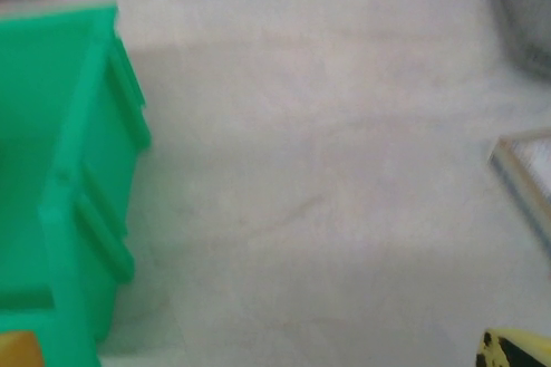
Question: Would you need to slide right to line up with the green bin @ (0, 197)? Return a boolean.
Answer: False

Question: How far in front of the end effector tip, along its axis, is the green bin @ (0, 197)?
Answer: Roughly 159 mm.

